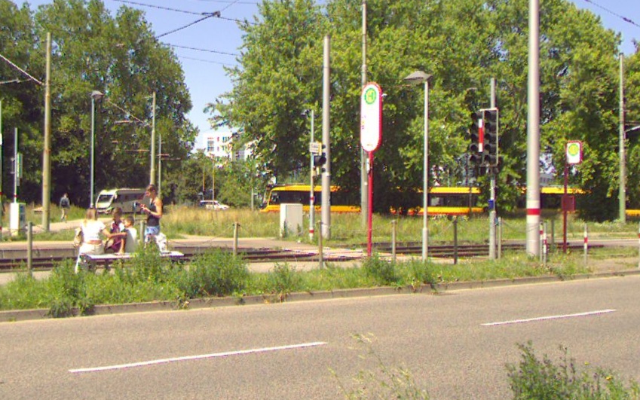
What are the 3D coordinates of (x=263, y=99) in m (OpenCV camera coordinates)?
(-4.24, -7.10, 54.70)

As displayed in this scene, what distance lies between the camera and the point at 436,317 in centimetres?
1045

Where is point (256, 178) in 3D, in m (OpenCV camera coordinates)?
(-5.36, -1.70, 61.91)

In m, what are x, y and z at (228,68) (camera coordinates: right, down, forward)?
(-7.51, -10.24, 59.54)

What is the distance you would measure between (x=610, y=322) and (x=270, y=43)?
159 feet

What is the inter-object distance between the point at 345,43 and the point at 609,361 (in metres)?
44.5

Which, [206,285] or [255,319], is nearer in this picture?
[255,319]

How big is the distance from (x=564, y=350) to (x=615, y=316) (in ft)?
10.2

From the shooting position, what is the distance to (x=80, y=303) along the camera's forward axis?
33.3 ft

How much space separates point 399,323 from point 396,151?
45015 mm

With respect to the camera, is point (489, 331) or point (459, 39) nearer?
point (489, 331)

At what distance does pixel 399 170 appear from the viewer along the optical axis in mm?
53556

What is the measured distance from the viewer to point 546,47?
68300 mm

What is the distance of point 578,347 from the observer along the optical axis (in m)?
8.39

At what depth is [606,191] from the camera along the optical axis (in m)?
55.4

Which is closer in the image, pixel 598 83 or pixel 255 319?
pixel 255 319

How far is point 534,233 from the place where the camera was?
19.4m

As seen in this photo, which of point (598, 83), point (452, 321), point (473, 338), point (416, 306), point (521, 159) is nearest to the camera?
point (473, 338)

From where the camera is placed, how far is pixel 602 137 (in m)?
53.5

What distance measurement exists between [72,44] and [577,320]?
71.5 metres

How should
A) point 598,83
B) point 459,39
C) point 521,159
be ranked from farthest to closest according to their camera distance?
1. point 521,159
2. point 459,39
3. point 598,83

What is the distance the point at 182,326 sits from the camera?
9147 mm

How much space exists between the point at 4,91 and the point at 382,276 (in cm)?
6864
